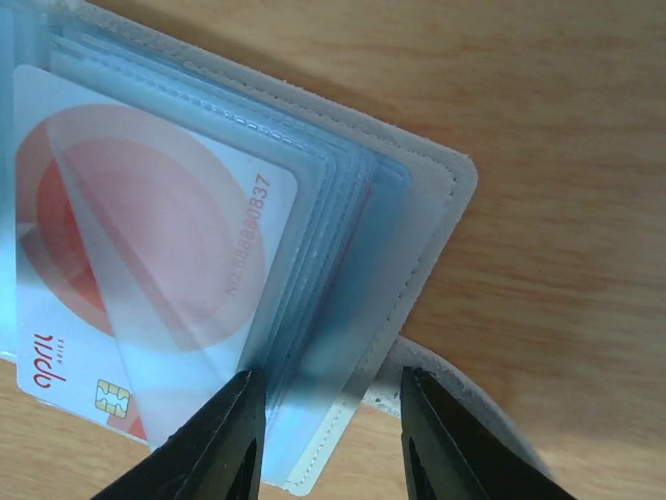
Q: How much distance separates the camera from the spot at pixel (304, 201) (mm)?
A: 77 millimetres
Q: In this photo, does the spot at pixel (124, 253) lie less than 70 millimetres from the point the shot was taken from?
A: nope
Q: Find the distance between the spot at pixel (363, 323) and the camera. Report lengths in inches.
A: 3.5 inches
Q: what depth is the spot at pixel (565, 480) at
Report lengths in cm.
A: 9.8 centimetres
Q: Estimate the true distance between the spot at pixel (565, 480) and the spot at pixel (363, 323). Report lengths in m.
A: 0.065 metres
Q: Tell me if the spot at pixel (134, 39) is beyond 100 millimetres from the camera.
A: nope
